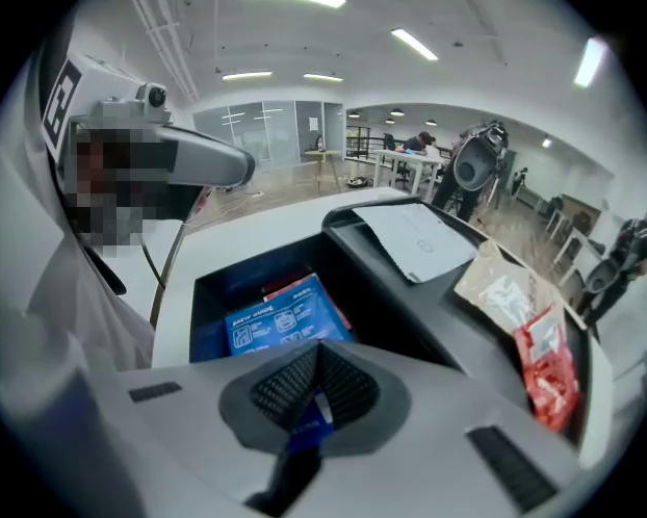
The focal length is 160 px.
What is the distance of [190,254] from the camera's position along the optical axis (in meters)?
0.230

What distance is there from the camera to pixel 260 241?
0.253 m

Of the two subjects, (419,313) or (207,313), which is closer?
(419,313)

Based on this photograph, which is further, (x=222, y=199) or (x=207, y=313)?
(x=222, y=199)

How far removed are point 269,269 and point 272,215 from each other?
0.736 feet

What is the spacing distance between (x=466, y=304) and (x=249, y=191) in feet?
11.854

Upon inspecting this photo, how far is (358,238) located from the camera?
121mm

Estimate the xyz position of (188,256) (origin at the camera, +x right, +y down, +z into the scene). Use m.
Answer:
(-0.236, -0.005, 0.225)

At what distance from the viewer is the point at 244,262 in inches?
4.89

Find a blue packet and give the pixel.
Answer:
[310, 431]

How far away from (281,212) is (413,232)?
0.289 meters

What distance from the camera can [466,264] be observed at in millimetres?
96

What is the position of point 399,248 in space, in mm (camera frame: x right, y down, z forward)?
(53, -8, 103)

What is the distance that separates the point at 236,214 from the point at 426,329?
2.604 meters

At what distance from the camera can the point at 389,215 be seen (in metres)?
0.129

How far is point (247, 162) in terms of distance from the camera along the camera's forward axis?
0.274ft

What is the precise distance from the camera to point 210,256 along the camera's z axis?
0.735 feet
